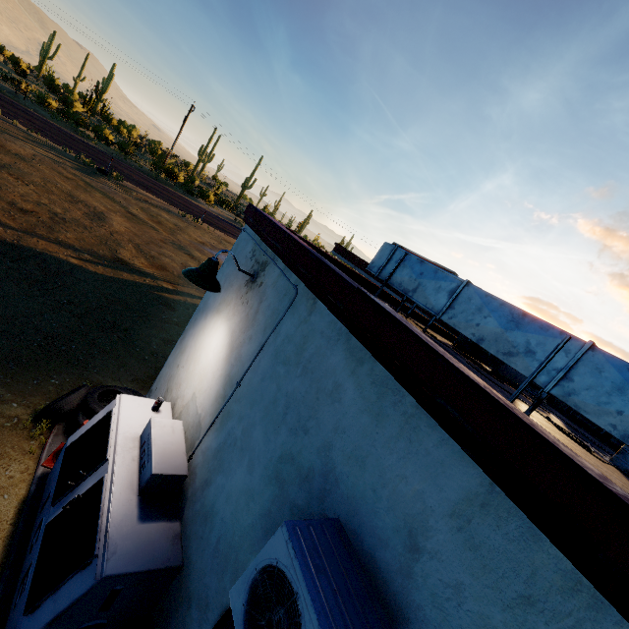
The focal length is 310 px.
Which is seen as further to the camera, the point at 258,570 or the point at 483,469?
the point at 258,570

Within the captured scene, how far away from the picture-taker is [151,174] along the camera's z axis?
3155 cm

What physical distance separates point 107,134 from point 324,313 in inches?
1572

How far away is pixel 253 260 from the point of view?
12.8 feet

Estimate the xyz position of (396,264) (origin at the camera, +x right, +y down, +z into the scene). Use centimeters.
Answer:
(89, -54, 343)

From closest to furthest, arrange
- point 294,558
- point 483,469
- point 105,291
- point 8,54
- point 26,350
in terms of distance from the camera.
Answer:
1. point 483,469
2. point 294,558
3. point 26,350
4. point 105,291
5. point 8,54

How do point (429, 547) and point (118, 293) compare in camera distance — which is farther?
point (118, 293)

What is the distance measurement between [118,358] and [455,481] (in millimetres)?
7427

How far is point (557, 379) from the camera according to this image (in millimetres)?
2051

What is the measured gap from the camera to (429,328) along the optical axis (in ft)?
23.3

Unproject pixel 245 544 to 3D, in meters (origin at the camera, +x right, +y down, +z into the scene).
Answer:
(-0.49, 1.64, 2.24)

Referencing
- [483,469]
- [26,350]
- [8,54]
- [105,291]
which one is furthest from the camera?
[8,54]

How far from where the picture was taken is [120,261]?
11.3 m

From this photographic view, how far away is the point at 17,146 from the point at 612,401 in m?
23.0

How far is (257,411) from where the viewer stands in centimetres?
271

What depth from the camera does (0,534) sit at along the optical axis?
3408 millimetres

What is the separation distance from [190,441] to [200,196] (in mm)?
37591

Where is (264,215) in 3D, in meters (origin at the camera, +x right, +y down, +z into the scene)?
(-0.62, -1.23, 3.90)

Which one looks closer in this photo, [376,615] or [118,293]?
[376,615]

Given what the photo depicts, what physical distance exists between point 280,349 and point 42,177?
1750cm

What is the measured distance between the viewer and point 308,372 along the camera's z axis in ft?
7.83

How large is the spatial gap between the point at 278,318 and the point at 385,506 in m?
1.81

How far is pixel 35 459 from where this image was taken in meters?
4.24
